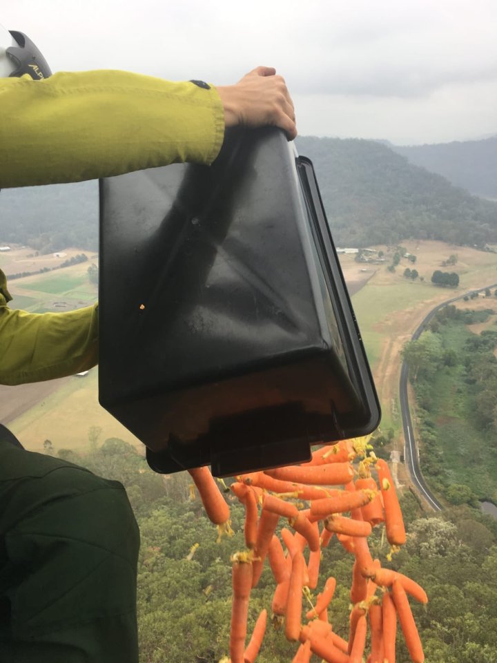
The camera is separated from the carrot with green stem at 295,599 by 1202 mm.
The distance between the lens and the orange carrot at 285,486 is 962 mm.
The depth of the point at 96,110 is 464 mm.
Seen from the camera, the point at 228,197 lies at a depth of 566 mm.
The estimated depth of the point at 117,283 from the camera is 574 mm.
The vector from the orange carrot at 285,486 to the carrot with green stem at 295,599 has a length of 380 mm.
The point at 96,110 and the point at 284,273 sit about 205 mm from each other.
